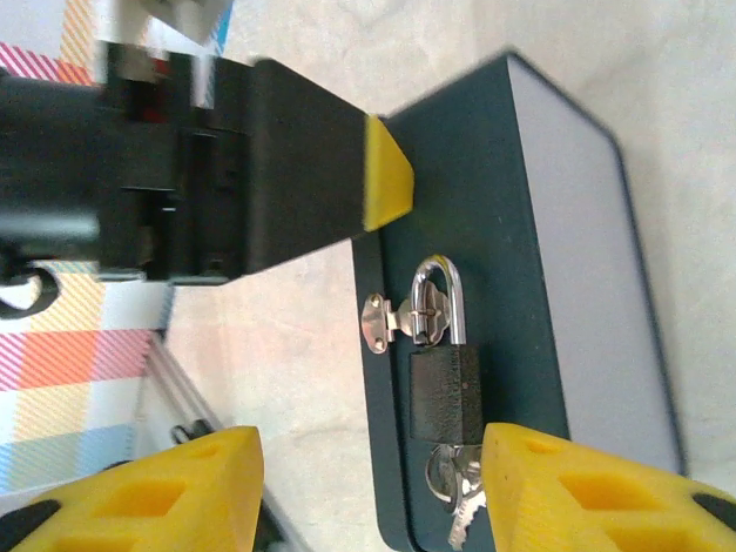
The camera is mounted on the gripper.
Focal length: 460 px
| pixel (687, 309) depth from viewpoint | 21.1 cm |
| pixel (36, 355) to pixel (687, 309) dist | 73.7 cm |
| far object pixel (277, 469) vs pixel (706, 195) | pixel (277, 469) |
| pixel (581, 49) z-depth | 25.2 cm |
| pixel (36, 355) z-depth | 62.4 cm |
| farther of pixel (645, 502) and pixel (170, 78) | pixel (170, 78) |
